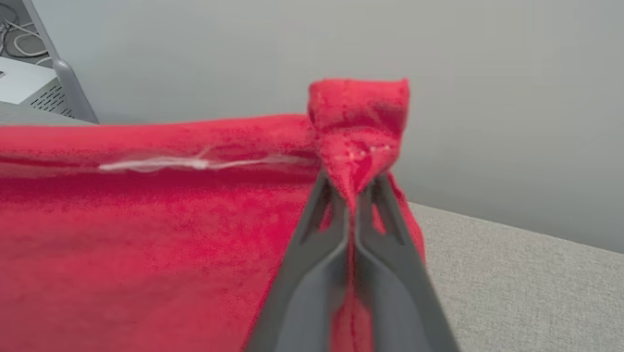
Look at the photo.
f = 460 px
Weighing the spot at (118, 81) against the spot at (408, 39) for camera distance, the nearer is the spot at (408, 39).
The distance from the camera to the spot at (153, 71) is 76 centimeters.
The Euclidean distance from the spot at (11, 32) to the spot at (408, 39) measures 147 centimeters.
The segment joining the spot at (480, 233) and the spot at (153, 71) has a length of 58 centimeters.
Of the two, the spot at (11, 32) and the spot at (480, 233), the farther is the spot at (11, 32).
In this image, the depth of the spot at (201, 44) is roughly 66 centimeters.
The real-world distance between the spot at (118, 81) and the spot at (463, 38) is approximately 63 centimeters.
